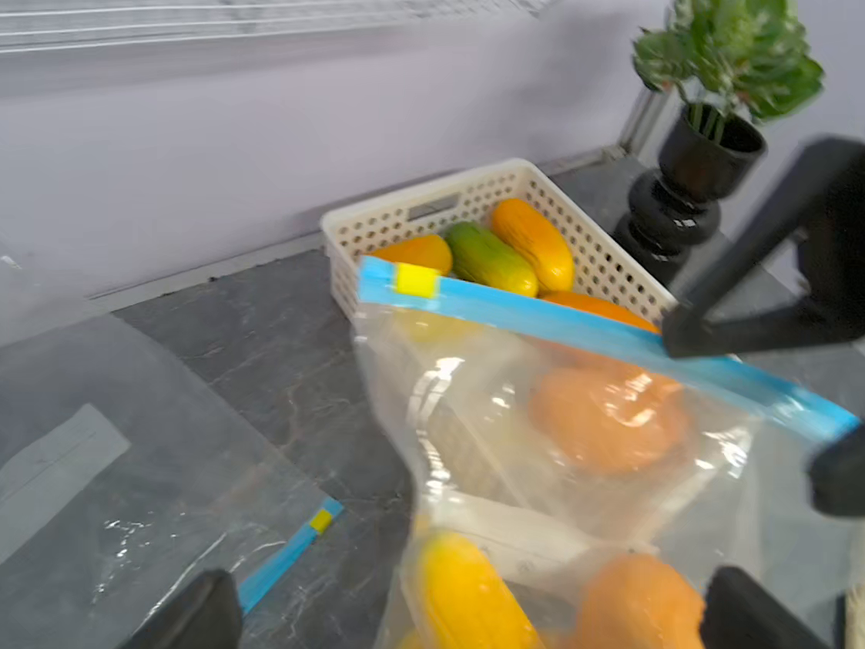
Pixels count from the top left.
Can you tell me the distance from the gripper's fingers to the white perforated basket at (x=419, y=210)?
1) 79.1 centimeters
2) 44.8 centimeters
2
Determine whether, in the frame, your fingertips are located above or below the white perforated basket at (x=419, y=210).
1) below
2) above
1
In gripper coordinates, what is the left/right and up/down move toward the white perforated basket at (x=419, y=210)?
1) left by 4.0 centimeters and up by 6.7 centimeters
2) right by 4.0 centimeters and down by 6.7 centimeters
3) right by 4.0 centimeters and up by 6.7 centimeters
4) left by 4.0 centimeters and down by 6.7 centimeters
4
